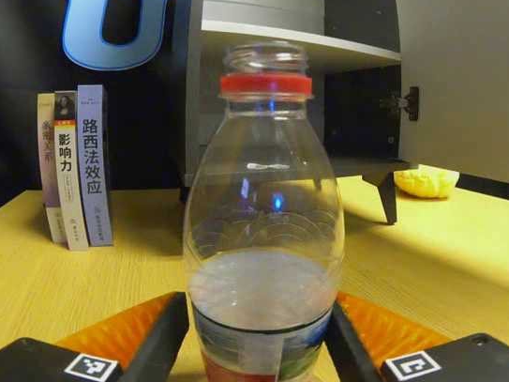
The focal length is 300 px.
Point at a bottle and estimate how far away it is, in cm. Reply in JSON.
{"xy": [262, 239], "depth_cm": 9.4}
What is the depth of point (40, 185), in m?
0.654
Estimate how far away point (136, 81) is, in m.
0.707
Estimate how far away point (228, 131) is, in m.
0.102
